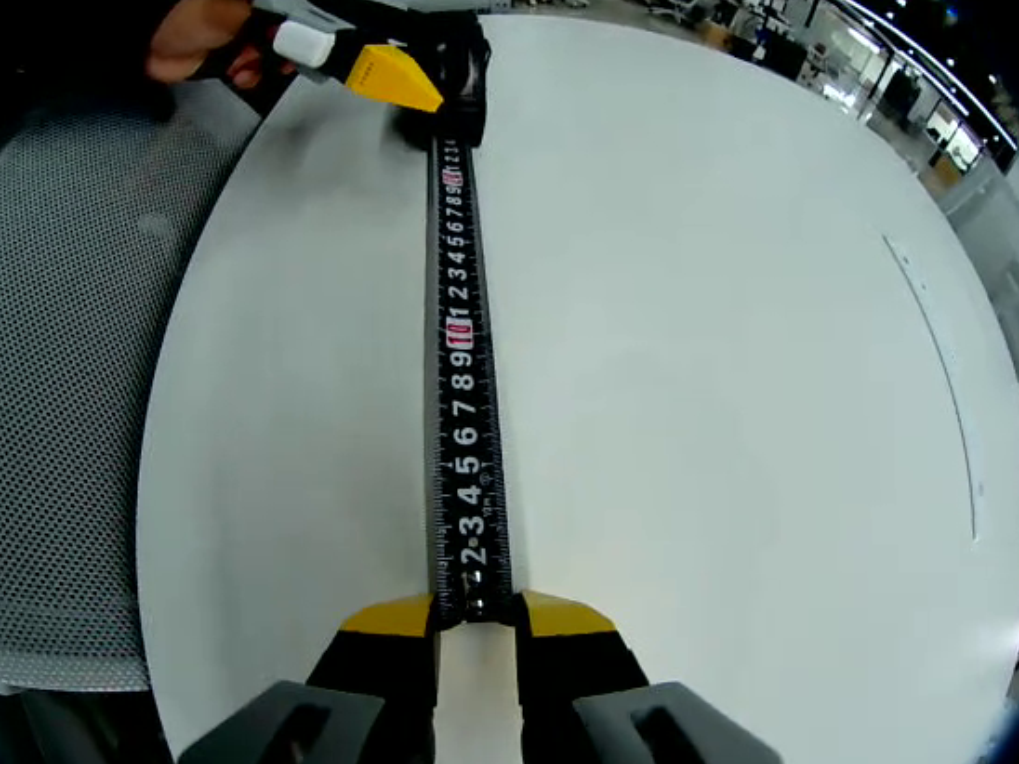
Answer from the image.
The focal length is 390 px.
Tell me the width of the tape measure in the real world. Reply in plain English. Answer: About 23 millimeters.
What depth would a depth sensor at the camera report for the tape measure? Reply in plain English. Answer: About 121 millimeters from the camera.
